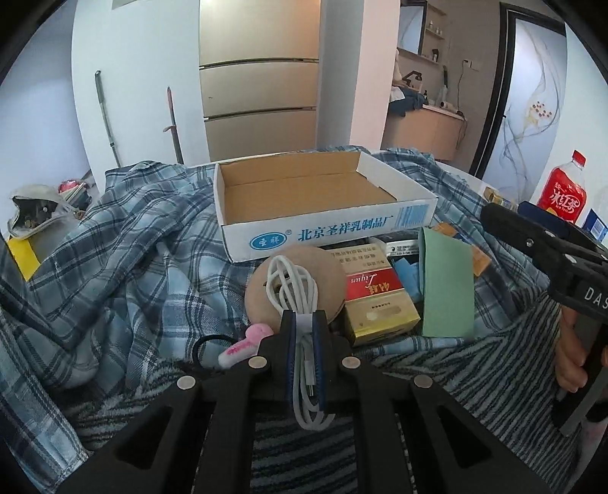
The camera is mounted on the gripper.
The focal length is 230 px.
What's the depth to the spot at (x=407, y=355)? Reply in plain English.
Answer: The spot at (x=407, y=355) sits about 0.147m away.
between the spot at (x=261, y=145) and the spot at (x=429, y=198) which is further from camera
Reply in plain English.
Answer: The spot at (x=261, y=145) lies farther out.
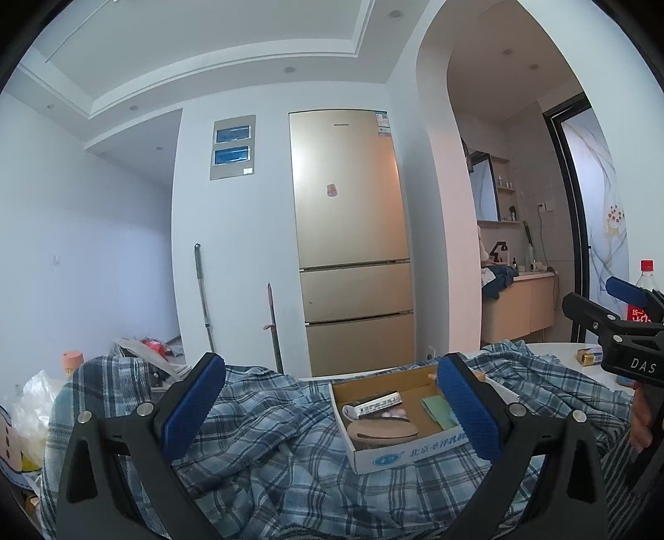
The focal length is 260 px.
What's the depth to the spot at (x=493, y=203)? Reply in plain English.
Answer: The spot at (x=493, y=203) sits about 1.761m away.
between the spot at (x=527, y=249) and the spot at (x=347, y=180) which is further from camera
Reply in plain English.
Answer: The spot at (x=527, y=249) lies farther out.
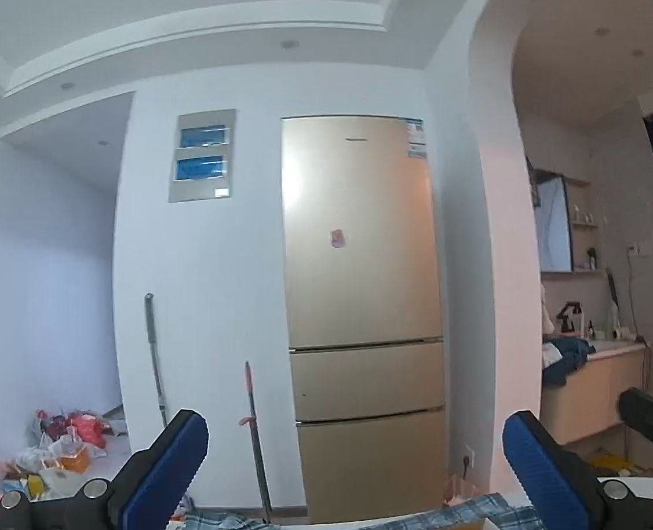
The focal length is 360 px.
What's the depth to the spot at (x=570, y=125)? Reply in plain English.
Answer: The spot at (x=570, y=125) sits about 1.910m away.
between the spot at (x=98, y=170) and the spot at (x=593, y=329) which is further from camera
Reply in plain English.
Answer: The spot at (x=98, y=170) lies farther out.
